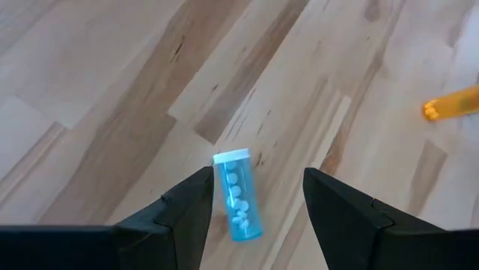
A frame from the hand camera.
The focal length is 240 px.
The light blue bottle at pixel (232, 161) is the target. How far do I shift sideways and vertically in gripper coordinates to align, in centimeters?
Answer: left 1.7 centimeters, down 2.4 centimeters
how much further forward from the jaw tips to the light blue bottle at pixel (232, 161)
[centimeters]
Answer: about 6.9 centimeters
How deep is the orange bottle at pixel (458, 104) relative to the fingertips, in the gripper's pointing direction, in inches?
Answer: about 5.1 inches
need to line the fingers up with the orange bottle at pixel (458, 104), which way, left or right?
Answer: right
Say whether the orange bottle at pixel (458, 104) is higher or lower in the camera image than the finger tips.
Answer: higher
